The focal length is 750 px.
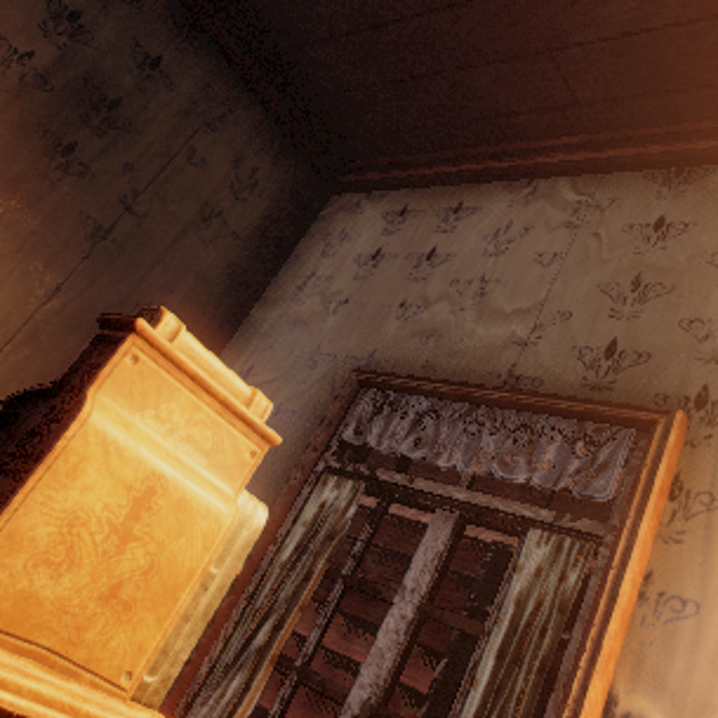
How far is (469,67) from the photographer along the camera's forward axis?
3584mm

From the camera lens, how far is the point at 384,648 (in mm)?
2670

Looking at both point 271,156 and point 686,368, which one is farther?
point 271,156

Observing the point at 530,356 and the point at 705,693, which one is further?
the point at 530,356

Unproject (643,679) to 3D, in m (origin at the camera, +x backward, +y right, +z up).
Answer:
(-2.10, 0.79, -0.87)

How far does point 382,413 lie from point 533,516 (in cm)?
90

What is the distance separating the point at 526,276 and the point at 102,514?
8.42 feet

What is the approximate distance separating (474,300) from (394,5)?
1491mm

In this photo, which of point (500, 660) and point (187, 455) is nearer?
point (187, 455)

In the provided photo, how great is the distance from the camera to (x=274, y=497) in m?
3.43

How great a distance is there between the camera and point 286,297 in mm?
4398

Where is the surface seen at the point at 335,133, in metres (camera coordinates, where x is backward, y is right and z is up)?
(-4.62, -0.13, 1.42)

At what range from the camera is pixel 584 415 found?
103 inches

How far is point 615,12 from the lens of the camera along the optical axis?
290 centimetres

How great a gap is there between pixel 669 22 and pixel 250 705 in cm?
301

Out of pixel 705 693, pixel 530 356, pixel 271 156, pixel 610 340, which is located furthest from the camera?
pixel 271 156

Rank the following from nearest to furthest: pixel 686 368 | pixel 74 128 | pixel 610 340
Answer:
pixel 686 368
pixel 610 340
pixel 74 128

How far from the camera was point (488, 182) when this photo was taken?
3.95m

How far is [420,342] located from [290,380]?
29.6 inches

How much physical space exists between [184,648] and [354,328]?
2.68 metres

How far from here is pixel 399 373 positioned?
136 inches

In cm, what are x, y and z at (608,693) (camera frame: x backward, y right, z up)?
(-214, 70, -92)

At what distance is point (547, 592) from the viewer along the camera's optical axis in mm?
2368
